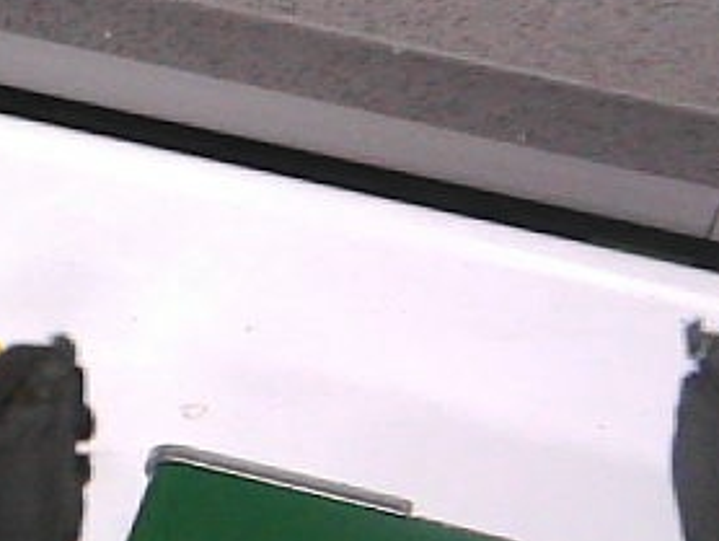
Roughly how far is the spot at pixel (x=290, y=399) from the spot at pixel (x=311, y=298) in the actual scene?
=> about 4.6 cm
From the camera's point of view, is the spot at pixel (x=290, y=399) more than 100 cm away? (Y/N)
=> N
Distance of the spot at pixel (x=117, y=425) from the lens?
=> about 47.0 cm
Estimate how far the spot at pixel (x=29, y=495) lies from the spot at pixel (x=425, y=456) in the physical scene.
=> about 37.0 cm
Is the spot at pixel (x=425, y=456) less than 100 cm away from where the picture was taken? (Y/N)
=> Y
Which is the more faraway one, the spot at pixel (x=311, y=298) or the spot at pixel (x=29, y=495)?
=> the spot at pixel (x=311, y=298)
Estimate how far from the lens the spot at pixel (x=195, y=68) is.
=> about 50.0 cm
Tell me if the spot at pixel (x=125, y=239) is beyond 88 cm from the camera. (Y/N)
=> N
